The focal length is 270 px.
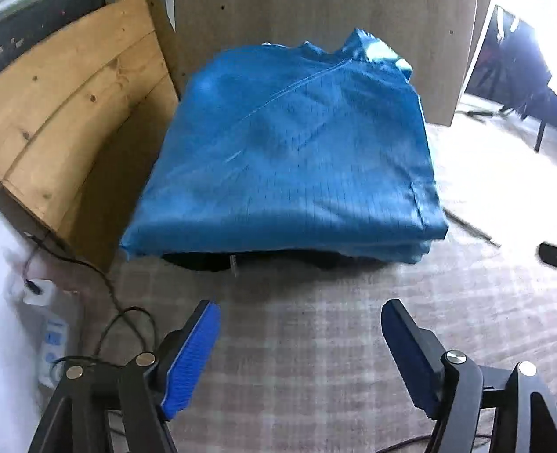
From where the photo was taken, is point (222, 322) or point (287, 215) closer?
point (287, 215)

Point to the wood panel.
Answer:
[68,108]

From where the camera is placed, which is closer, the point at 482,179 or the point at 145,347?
the point at 145,347

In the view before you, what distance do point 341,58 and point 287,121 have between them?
150mm

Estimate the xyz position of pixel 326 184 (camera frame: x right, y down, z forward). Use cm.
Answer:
(3.3, -3.0, 18.6)

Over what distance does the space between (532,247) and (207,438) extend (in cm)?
53.0

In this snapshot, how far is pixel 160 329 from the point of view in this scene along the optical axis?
26.6 centimetres

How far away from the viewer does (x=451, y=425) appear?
0.040 meters

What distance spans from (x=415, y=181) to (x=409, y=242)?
50mm

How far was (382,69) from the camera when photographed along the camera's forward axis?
0.865ft

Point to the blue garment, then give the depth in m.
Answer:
(291,152), 0.207 m

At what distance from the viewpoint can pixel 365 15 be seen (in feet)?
1.075

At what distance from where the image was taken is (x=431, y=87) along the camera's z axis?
402 mm

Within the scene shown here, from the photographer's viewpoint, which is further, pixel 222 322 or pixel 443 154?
pixel 443 154

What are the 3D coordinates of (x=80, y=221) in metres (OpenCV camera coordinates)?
(-0.253, -0.007, 0.274)

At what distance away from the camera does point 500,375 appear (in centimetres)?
5.4

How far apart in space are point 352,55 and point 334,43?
12.9 cm

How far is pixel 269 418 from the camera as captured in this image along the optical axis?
212 millimetres

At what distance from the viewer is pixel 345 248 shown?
0.187 meters
